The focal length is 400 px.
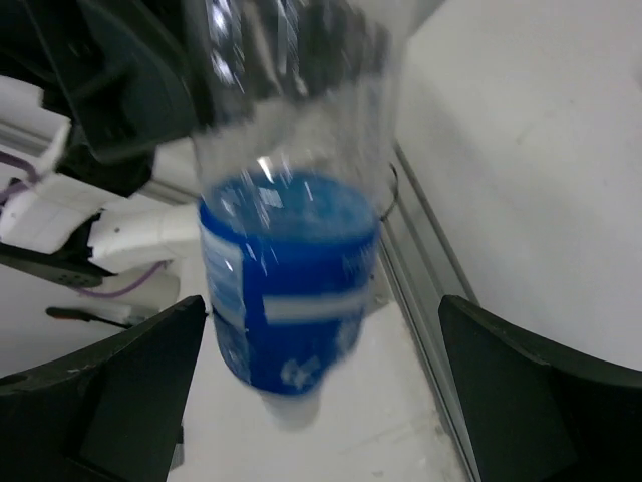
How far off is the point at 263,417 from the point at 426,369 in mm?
274

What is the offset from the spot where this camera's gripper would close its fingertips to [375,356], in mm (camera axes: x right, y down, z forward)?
(58, 105, 298)

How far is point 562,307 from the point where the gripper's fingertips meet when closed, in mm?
274

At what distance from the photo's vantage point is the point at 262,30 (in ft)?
0.323

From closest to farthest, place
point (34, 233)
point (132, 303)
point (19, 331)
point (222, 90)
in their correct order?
point (222, 90) → point (34, 233) → point (132, 303) → point (19, 331)

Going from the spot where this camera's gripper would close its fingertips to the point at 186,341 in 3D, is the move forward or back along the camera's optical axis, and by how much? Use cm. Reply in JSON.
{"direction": "back", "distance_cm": 1.8}

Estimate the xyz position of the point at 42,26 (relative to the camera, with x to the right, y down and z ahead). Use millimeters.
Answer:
(-91, -70, 126)

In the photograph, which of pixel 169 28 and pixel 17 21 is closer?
pixel 169 28

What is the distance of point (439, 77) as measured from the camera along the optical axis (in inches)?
19.76

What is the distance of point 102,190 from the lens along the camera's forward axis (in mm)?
329

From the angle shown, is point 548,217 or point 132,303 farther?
point 132,303

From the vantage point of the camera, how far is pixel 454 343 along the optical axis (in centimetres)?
13.2

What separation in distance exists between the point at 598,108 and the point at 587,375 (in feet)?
1.222

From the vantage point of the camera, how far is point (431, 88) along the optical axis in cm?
50.7

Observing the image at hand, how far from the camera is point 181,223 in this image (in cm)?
44.0

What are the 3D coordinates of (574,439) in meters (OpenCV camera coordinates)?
(0.044, 0.035, 0.069)

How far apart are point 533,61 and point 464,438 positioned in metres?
0.386

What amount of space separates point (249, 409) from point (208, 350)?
0.566 ft

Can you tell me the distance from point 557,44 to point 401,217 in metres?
0.240

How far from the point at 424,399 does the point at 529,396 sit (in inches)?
13.16

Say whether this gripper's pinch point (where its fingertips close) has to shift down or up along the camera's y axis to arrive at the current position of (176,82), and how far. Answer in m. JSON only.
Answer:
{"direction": "up", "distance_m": 0.072}

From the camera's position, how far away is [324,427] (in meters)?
0.472

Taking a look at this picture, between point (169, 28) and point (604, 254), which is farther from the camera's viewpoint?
point (604, 254)

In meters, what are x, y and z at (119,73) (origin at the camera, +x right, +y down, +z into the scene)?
(-0.069, -0.057, 0.131)

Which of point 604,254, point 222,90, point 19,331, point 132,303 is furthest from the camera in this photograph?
point 19,331

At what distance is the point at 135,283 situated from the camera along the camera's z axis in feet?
2.590

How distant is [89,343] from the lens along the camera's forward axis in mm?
1129
